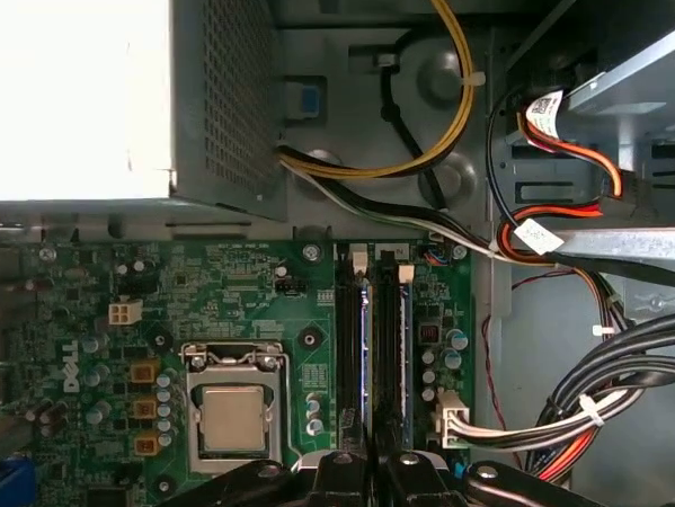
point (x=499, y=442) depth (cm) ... 18.0
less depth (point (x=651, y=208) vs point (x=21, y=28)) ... point (x=21, y=28)
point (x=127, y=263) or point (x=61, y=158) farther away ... point (x=127, y=263)
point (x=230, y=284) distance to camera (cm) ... 22.3
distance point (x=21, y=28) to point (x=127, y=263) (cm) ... 15.9
